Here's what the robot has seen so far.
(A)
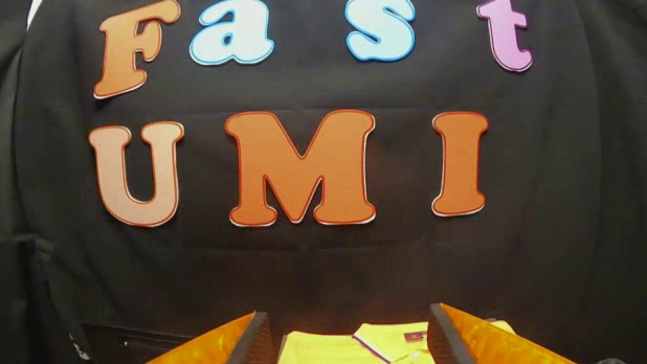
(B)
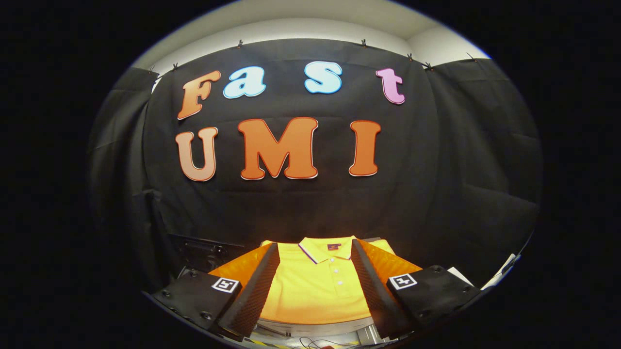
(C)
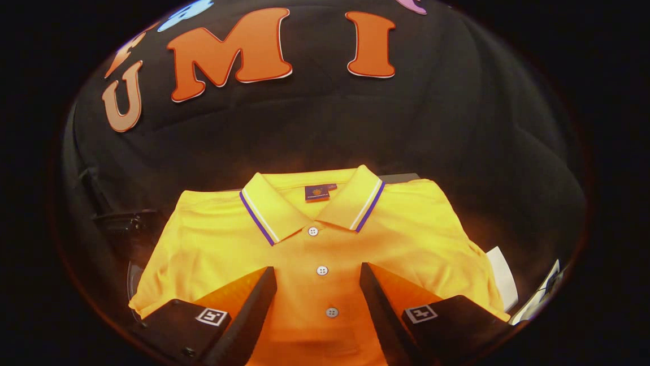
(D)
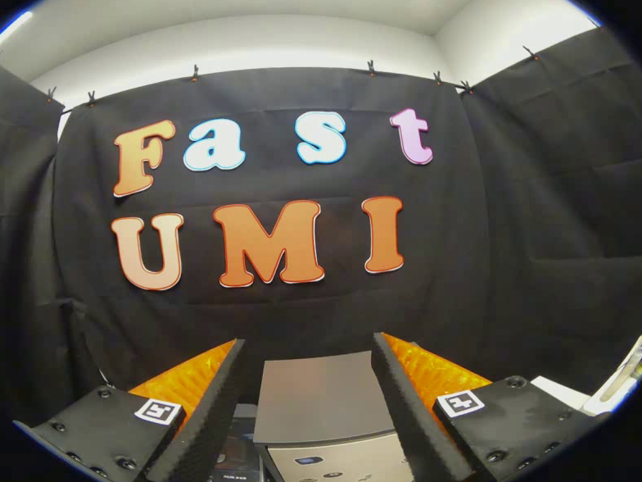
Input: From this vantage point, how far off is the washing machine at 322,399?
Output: 43.8 centimetres
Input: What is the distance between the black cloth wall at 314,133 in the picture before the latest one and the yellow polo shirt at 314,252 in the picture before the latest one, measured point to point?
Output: 49.8 centimetres
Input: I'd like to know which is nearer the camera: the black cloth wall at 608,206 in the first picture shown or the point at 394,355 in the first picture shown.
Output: the point at 394,355 in the first picture shown
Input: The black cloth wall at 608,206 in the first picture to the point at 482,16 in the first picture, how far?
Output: 83.2 centimetres
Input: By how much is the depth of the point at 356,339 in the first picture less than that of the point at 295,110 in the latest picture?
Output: 46.4 centimetres
